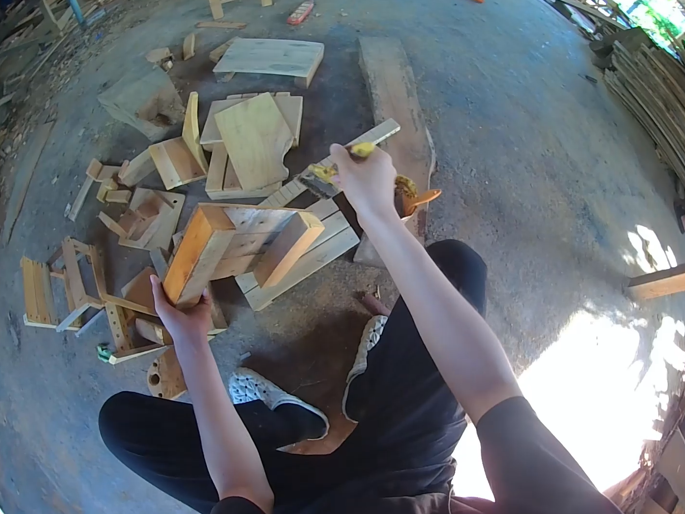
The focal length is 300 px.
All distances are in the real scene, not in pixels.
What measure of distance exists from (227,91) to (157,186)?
435mm

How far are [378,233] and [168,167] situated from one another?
2.481ft

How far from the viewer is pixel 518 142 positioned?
3.241ft

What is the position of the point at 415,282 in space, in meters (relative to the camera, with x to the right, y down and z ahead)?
(0.085, 0.030, 0.340)

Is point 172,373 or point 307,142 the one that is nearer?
point 172,373

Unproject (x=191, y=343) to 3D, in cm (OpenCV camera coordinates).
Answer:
(-24.9, 13.7, 42.7)

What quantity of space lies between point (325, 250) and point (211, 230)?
1.318 ft

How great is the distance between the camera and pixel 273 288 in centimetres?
71.7

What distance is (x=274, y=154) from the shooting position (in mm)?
791

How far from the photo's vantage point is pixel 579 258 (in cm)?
90.4

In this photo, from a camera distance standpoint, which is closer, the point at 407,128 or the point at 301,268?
the point at 301,268

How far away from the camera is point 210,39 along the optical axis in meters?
1.01

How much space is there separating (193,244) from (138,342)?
0.56m

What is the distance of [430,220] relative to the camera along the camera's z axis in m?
0.88

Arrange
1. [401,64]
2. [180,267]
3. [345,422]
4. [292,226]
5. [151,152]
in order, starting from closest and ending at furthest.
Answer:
[180,267], [292,226], [345,422], [151,152], [401,64]

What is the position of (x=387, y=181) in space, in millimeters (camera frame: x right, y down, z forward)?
(57, -97, 369)

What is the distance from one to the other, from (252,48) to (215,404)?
1177mm

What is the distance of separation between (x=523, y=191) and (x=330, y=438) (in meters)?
1.06

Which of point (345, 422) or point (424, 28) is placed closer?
point (345, 422)

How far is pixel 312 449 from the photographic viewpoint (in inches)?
27.05

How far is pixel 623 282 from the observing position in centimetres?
91.6

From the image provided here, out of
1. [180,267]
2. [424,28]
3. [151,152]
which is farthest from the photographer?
[424,28]

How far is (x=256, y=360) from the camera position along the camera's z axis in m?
0.75
